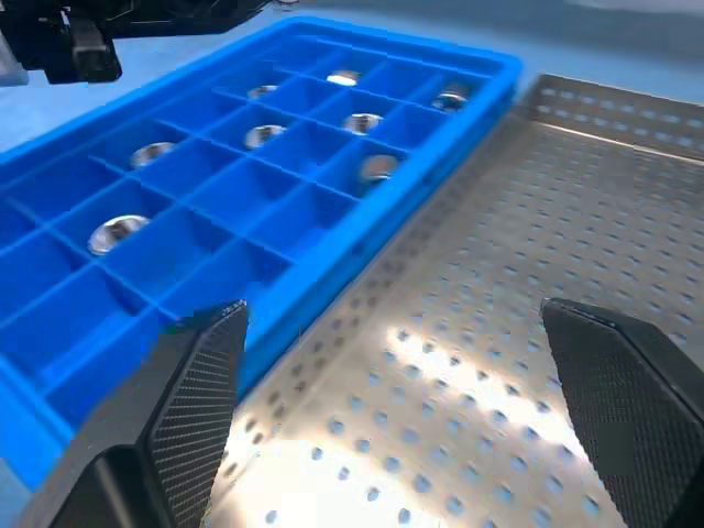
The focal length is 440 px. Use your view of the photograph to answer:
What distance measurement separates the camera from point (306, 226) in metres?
0.294

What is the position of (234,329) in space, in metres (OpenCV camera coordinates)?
(-0.023, 0.014, 0.092)

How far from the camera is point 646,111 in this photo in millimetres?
338

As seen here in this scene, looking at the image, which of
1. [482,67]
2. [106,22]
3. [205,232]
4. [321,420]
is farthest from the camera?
[482,67]

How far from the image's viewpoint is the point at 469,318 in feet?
0.831

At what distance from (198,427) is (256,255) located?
18.6cm

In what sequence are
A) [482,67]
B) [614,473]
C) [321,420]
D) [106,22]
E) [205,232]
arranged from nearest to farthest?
[614,473], [106,22], [321,420], [205,232], [482,67]

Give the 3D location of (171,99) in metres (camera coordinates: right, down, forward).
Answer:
(-0.142, -0.133, 0.352)

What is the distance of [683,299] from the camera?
25.5 centimetres

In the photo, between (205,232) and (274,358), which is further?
(205,232)

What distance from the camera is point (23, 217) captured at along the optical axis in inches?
10.79

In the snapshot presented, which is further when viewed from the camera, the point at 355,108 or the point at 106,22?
the point at 355,108

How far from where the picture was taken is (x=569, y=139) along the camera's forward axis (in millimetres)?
370

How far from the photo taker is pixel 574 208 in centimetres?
31.4

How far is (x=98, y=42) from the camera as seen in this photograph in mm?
168

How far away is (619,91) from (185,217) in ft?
1.117

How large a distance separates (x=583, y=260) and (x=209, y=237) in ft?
0.787

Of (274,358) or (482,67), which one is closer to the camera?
(274,358)

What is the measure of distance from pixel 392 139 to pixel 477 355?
18.5 cm

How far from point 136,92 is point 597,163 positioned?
368 millimetres

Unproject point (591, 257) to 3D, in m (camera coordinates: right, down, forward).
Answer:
(0.160, -0.003, 0.282)

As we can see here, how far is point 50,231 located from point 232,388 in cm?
23.2

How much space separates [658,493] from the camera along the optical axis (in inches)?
2.54
